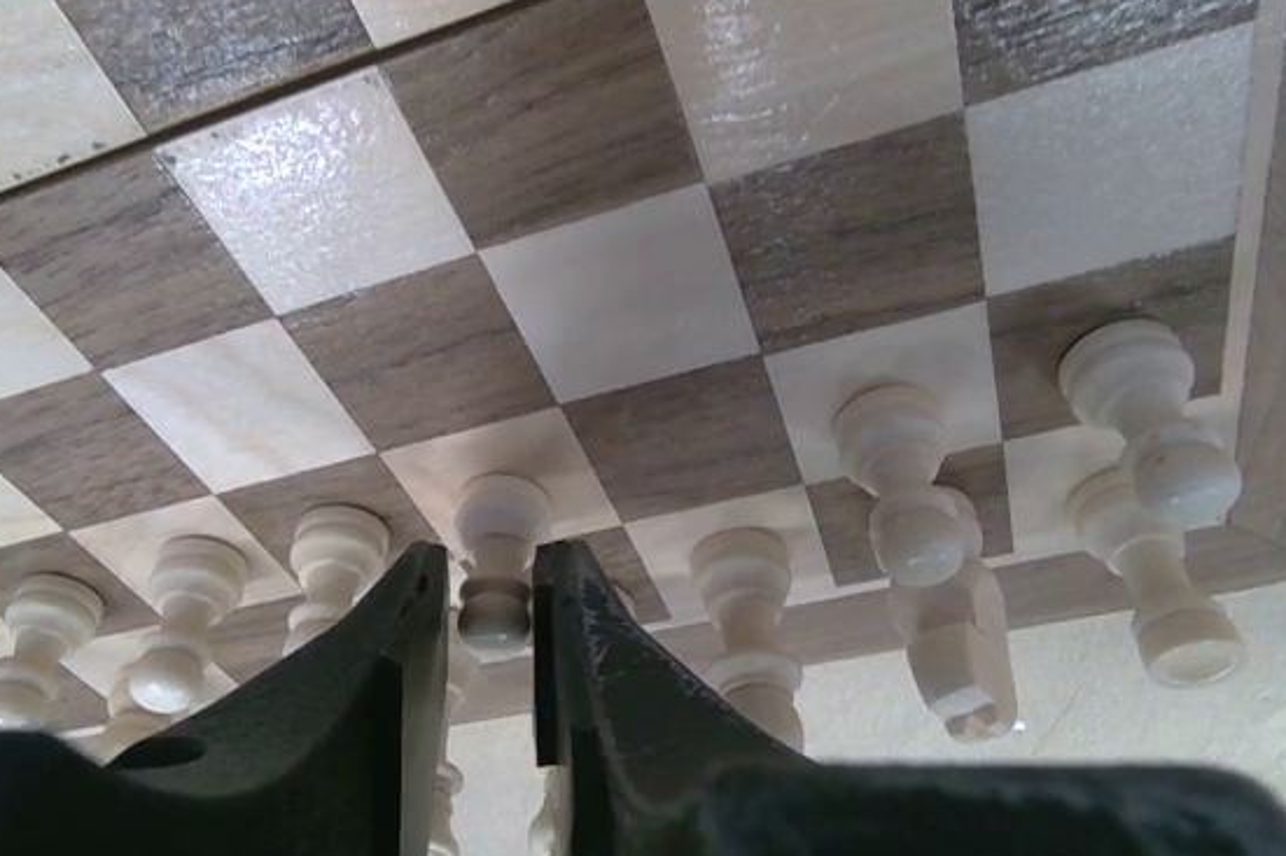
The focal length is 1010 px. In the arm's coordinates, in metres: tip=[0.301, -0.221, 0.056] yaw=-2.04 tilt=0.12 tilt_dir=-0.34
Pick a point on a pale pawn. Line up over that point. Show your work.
Pale pawn: pixel (500, 525)
Spot straight below the gripper: (506, 561)
Error right in the picture ≈ -0.002 m
Error up in the picture ≈ -0.005 m, ignoring height (the point only appears above the landing spot because of the viewpoint)
Picture right, in the arm's axes = (cos(yaw), sin(yaw)) = (cos(-2.04), sin(-2.04)) = (-0.452, -0.892)
Picture up, in the arm's axes = (-sin(yaw), cos(yaw)) = (0.892, -0.452)
Move = error right × picture right + error up × picture up = -0.002 × (-0.452, -0.892) + (-0.005) × (0.892, -0.452) = (-0.004, 0.004) m
New position = tip + move = (0.301, -0.221) + (-0.004, 0.004) = (0.297, -0.217) m
Distance to move = √((-0.004)² + 0.004²) = 0.006 m
Already lined up (within 0.02 m)? 0.006 < 0.02, so yes
